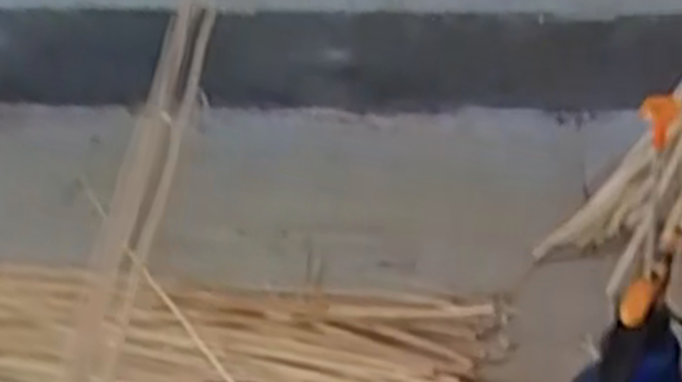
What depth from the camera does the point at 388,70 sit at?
5.571 feet

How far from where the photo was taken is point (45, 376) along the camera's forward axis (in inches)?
46.24

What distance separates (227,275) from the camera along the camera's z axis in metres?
1.389

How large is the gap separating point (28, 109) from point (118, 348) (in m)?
0.540

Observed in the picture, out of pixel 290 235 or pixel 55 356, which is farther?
pixel 290 235

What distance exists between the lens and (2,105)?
1639 mm

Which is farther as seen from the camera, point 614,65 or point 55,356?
point 614,65

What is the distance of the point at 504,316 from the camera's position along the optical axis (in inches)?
49.71

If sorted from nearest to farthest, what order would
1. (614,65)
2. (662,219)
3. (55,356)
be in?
(55,356) < (662,219) < (614,65)

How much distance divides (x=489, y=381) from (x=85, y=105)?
74.9 cm

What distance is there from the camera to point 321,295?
1.305 metres

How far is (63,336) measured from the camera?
1.231 m

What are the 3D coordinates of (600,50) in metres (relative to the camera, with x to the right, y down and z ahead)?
(0.371, -0.202, 1.557)

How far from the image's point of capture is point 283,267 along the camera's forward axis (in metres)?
1.407

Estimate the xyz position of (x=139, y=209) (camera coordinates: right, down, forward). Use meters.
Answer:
(-0.251, 0.022, 1.407)

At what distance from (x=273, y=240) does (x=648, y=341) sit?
1.815ft

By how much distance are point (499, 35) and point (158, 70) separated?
0.489 metres

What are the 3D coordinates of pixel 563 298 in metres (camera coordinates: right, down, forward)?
(0.271, 0.131, 1.337)

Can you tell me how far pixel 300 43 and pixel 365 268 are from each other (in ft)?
1.276

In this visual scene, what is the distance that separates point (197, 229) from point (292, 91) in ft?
1.347

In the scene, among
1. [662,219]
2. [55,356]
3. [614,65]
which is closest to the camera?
[55,356]

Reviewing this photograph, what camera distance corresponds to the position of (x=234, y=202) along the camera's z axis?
140.7 centimetres

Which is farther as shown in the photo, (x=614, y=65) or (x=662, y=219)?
(x=614, y=65)
